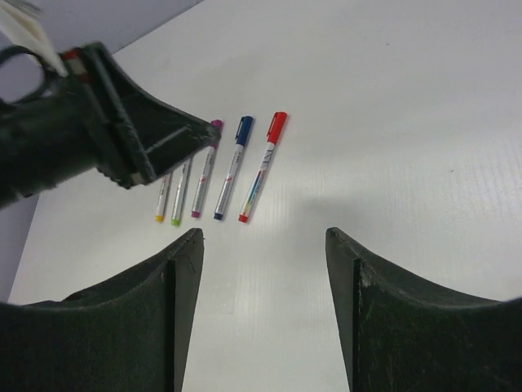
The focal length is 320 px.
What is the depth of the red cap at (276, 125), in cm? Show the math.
Real size: about 4.0 cm
Edge pixels: (270, 142), (282, 112)
Size in the image = sqrt((282 - 270)^2 + (142 - 112)^2) = 32 px
Distance from the camera = focal length * real size / size in the image = 320 * 4.0 / 32 = 40.0 cm
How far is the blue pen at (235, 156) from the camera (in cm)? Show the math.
Real size: about 14.0 cm
Edge pixels: (216, 219), (248, 116)
Size in the image = sqrt((248 - 216)^2 + (219 - 116)^2) = 108 px
Distance from the camera = focal length * real size / size in the image = 320 * 14.0 / 108 = 41.5 cm
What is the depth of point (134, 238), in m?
0.484
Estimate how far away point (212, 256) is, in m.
0.390
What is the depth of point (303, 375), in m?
0.290
